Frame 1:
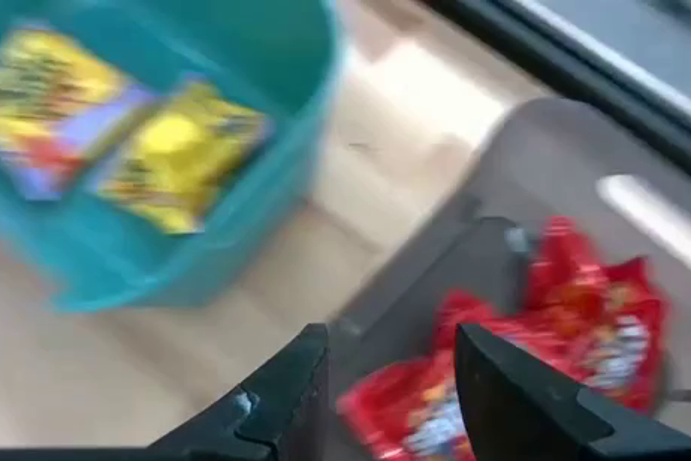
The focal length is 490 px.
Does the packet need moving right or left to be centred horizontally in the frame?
Right.
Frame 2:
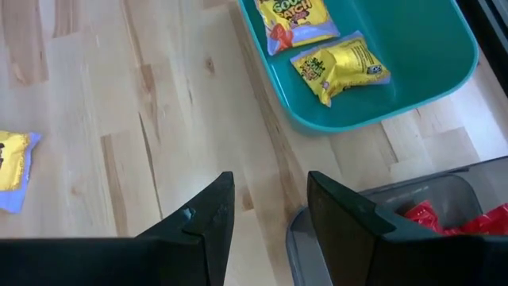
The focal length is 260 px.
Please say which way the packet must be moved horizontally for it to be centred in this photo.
Left.
